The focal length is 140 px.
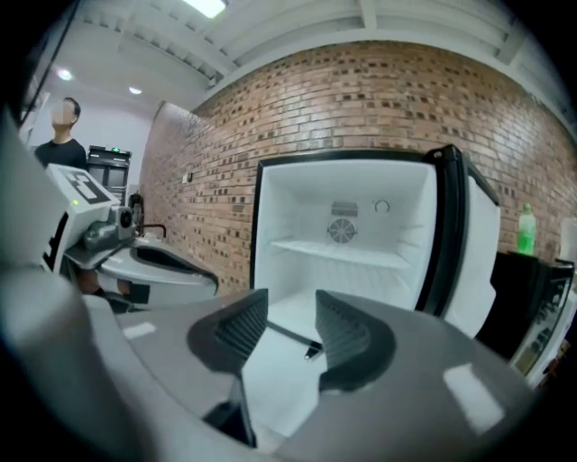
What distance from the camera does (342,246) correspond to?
432 millimetres

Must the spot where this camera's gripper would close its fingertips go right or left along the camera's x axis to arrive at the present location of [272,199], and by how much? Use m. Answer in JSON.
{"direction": "left", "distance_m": 0.043}

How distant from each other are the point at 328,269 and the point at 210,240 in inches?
40.85

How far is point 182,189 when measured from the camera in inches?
53.54

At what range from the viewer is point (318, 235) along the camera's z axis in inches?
19.12

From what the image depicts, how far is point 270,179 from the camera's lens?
354mm

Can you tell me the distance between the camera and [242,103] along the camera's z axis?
0.891m

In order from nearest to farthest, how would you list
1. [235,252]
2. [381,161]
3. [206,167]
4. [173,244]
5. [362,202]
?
[381,161] < [362,202] < [235,252] < [206,167] < [173,244]

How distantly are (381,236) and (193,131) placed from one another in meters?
2.178

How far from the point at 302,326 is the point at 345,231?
1.037 ft

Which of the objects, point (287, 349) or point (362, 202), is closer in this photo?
point (287, 349)

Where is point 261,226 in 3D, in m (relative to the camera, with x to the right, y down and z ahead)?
(-0.075, -0.001, 0.350)

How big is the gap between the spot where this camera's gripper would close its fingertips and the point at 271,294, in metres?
0.353

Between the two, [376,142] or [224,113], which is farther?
[224,113]

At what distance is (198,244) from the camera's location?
3.889ft

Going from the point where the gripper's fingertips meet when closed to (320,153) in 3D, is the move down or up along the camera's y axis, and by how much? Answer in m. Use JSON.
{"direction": "up", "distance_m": 0.206}

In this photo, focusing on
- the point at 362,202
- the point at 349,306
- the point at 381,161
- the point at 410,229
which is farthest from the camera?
the point at 362,202

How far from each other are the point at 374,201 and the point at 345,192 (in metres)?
0.099

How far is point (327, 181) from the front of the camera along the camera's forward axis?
363mm

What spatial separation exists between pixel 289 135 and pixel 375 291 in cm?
87.3

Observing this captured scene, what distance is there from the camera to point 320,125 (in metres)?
0.631

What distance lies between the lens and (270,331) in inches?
13.34

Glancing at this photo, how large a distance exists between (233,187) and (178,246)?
1278mm

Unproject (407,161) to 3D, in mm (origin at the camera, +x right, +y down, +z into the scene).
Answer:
(216, -120, 188)

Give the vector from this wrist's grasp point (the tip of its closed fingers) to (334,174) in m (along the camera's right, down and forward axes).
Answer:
(0.111, -0.177, 0.198)

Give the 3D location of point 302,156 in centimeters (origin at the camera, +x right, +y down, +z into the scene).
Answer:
(2.7, -15.5, 28.2)

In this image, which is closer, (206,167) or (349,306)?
(349,306)
